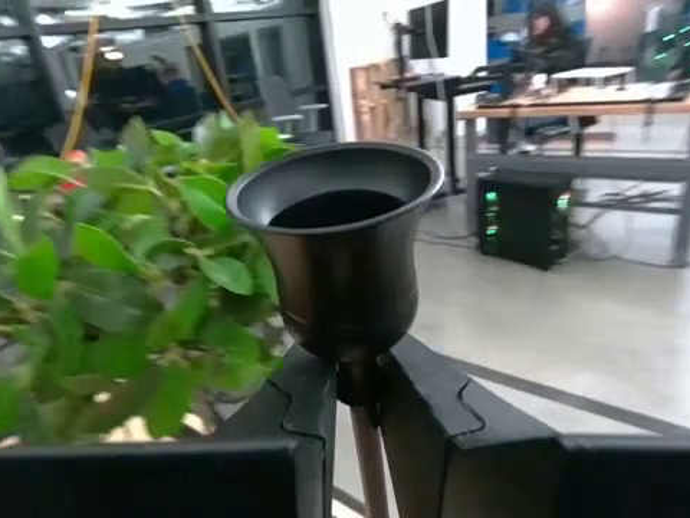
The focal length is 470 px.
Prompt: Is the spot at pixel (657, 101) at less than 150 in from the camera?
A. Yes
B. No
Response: A. Yes

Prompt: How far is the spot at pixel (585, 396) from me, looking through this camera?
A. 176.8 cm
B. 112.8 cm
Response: A. 176.8 cm

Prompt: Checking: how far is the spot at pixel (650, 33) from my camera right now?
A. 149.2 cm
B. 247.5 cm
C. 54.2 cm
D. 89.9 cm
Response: B. 247.5 cm

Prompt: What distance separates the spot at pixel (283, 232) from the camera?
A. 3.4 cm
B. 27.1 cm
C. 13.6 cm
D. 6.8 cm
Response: D. 6.8 cm

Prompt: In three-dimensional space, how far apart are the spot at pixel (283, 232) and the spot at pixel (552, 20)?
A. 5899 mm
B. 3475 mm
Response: B. 3475 mm

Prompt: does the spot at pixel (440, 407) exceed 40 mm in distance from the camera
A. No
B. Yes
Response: B. Yes

